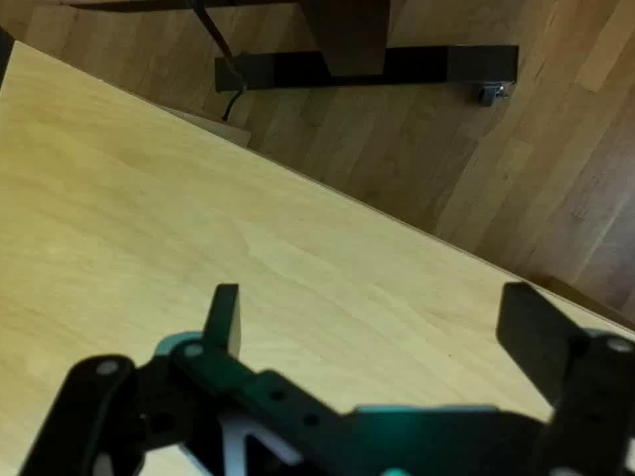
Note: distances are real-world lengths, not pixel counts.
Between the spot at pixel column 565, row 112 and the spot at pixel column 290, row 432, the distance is 46.4 inches.
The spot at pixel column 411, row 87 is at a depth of 43.9 inches.
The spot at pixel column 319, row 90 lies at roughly 44.8 inches from the camera.
